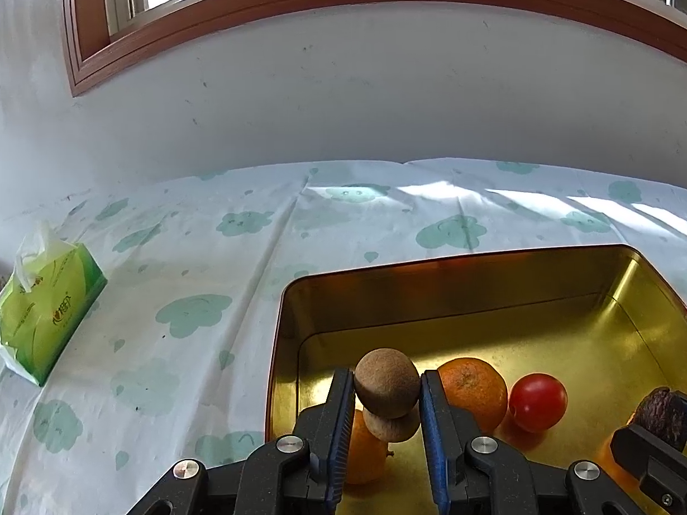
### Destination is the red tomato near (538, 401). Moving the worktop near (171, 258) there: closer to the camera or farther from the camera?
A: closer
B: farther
A: closer

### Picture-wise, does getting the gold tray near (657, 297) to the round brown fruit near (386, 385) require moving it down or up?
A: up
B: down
B: down

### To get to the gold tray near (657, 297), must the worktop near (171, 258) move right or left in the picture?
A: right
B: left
A: right

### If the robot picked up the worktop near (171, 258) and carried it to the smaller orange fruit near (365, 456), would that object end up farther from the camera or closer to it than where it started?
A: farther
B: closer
B: closer

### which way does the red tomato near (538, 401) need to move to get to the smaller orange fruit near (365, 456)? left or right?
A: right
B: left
B: left

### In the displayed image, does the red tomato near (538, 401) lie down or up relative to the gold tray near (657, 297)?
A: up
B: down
B: down

